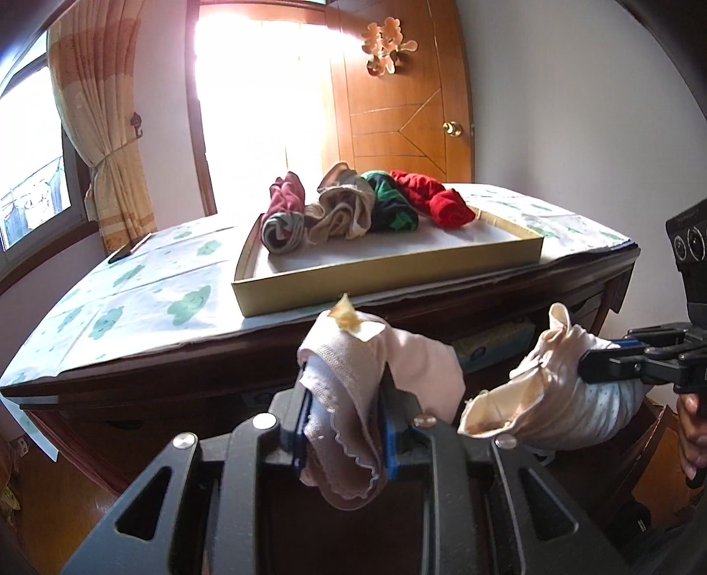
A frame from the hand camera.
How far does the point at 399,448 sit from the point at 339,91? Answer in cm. Looks like 158.8 cm.
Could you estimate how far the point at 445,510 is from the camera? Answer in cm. Looks like 4.5 cm.
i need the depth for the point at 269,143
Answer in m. Approximately 2.467 m.
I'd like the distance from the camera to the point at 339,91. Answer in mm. It's about 1138 mm away.
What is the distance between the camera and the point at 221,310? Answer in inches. The depth is 8.1 in.
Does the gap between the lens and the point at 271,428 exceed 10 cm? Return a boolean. false
